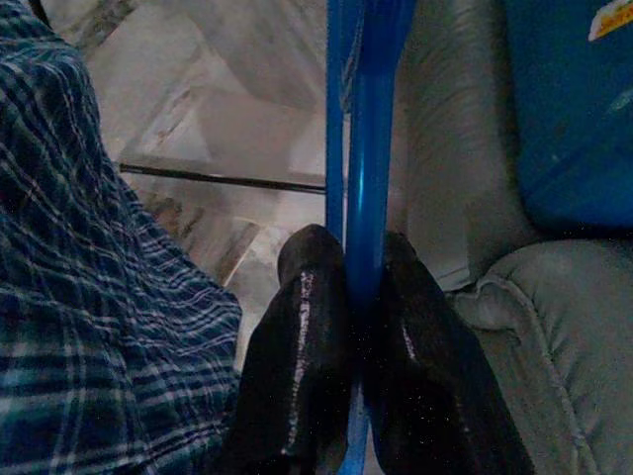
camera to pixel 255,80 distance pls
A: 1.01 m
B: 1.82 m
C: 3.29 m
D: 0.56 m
A
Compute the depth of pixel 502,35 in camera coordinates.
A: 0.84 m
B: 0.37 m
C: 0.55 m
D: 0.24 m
C
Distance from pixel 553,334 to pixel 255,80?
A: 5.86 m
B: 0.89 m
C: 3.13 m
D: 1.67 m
B
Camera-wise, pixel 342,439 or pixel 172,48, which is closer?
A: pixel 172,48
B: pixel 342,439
B
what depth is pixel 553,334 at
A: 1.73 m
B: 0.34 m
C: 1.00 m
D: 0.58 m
B
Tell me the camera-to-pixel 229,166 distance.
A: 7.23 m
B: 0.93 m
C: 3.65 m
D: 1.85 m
B
